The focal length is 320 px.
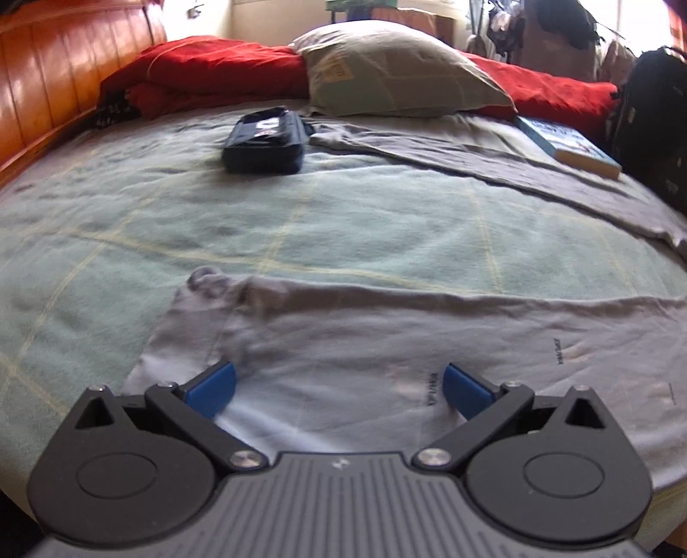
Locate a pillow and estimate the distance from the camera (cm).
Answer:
[399,69], 51.5 cm

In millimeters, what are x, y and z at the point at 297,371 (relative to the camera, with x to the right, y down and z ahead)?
(-21, 40, 150)

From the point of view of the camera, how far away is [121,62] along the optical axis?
0.73m

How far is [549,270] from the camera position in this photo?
0.22 metres

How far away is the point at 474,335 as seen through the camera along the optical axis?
6.61 inches

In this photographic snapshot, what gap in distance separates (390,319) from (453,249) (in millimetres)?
91

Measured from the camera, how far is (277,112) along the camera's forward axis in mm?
419

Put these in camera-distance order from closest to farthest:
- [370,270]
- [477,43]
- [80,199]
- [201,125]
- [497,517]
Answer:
[497,517] → [370,270] → [80,199] → [201,125] → [477,43]

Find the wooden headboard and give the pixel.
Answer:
(56, 65)

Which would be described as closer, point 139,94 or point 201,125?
point 201,125

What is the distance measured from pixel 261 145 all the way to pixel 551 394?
0.33m

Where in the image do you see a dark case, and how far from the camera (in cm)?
(264, 142), 30.6 cm

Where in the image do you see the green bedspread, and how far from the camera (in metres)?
(301, 223), 0.244 metres

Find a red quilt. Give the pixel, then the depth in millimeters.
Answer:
[215,69], 593 millimeters

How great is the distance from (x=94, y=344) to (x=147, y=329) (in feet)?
0.13

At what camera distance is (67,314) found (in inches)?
6.47

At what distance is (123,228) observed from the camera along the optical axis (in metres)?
0.24

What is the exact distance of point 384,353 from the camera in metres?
0.16

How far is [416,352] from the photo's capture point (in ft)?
0.52

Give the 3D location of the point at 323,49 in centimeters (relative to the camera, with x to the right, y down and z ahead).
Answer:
(-3.8, -54.1, 57.3)

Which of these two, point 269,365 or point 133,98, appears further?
point 133,98

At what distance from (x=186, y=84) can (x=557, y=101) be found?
97.3cm
